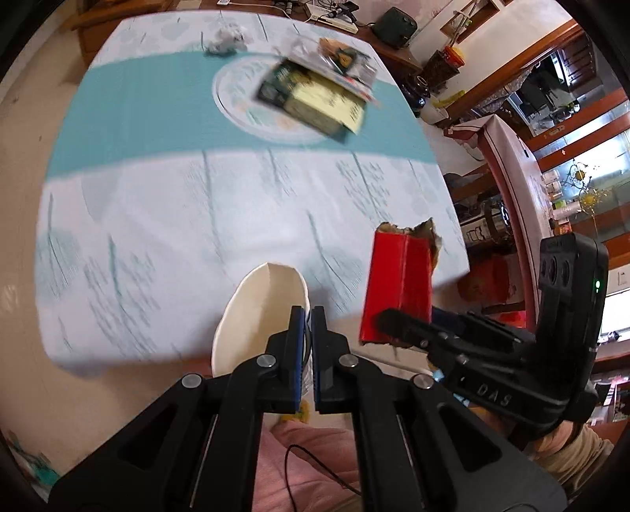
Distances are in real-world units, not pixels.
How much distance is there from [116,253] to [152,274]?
1.78 inches

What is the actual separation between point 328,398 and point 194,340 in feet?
0.557

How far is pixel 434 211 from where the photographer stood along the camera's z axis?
37.6cm

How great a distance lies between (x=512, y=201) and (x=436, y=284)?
0.791 meters

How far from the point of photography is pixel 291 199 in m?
0.265

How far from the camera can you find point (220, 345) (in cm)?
13.0

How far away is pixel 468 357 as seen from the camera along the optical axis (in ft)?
0.299

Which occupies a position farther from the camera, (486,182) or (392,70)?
(392,70)

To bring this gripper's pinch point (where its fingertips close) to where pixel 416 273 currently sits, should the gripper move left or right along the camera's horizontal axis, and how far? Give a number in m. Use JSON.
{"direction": "right", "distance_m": 0.073}

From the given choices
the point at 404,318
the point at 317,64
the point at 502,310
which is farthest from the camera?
the point at 502,310

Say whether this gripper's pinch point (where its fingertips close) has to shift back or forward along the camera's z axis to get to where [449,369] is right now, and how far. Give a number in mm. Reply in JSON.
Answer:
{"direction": "back", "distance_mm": 38}

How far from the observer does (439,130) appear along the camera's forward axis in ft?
6.256

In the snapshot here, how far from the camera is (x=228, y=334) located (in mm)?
136

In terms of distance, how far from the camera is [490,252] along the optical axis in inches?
50.17

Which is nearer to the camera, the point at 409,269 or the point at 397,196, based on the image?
the point at 409,269

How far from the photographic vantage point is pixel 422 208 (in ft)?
1.186

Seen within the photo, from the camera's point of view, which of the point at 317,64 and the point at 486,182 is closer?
the point at 317,64

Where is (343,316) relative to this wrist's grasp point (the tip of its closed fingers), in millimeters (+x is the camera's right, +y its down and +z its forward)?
(37, 37, 126)

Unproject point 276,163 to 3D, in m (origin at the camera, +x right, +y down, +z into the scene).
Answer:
(-0.038, -0.101, 0.268)

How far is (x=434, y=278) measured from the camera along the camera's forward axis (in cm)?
33.6

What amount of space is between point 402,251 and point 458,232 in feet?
1.067

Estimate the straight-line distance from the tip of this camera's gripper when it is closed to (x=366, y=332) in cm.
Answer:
5.0

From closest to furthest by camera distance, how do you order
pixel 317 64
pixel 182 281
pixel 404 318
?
pixel 404 318 → pixel 182 281 → pixel 317 64

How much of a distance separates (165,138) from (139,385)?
2.778 feet

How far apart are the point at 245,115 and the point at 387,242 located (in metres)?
0.239

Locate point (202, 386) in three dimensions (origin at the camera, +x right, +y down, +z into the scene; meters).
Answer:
(-0.034, 0.043, 0.063)

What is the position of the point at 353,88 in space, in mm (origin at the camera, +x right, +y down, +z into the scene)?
(66, -242, 298)
